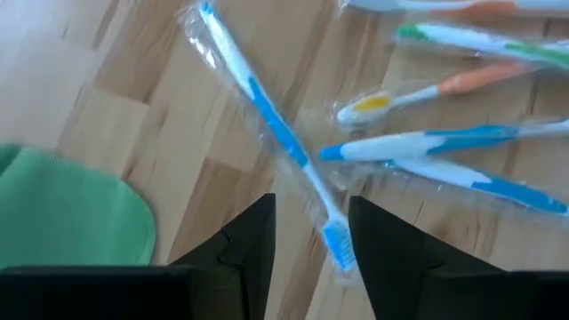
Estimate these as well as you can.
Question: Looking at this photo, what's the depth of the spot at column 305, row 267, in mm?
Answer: 174

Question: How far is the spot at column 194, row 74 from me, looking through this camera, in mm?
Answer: 184

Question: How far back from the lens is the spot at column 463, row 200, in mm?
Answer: 183

